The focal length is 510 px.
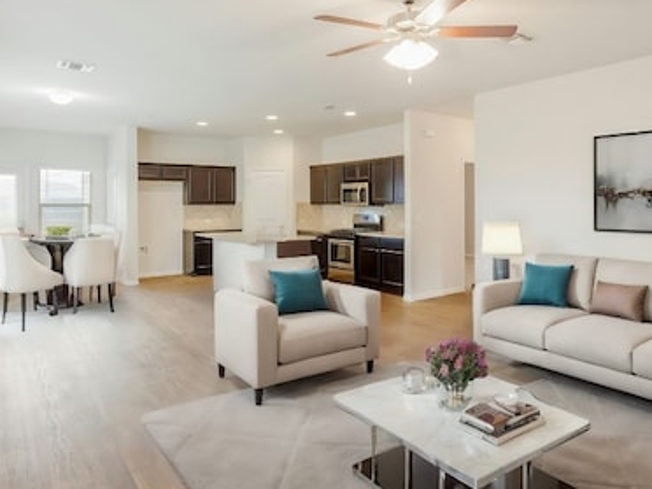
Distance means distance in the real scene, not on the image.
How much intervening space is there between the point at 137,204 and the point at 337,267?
3.53 meters

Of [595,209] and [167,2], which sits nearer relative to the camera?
[167,2]

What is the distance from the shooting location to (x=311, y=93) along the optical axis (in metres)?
5.47

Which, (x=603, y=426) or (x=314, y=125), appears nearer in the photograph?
(x=603, y=426)

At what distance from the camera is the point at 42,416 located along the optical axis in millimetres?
3450

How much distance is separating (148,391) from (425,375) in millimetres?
2109

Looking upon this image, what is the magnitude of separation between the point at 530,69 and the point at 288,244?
3615 millimetres

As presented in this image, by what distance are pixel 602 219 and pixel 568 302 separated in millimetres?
874

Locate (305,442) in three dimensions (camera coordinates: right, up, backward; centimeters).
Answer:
(-10, -110, -299)

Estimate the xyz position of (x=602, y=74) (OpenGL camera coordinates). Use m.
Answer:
(2.49, 1.53, -4.29)

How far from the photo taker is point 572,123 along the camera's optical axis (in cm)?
457

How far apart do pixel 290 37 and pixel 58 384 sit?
10.1ft

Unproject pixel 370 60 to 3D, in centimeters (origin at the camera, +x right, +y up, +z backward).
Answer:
(38, 157, -415)

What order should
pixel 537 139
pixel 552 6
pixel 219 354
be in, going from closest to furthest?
pixel 552 6 < pixel 219 354 < pixel 537 139

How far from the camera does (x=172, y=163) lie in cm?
907

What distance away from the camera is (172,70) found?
179 inches

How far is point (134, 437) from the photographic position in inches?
124

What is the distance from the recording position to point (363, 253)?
7.91 m

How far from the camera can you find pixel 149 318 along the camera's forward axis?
240 inches

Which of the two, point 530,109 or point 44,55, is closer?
point 44,55

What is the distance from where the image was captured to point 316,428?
3.15 m

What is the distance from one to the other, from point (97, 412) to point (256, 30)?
108 inches

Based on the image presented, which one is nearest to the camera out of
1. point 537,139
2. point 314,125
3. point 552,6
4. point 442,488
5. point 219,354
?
point 442,488
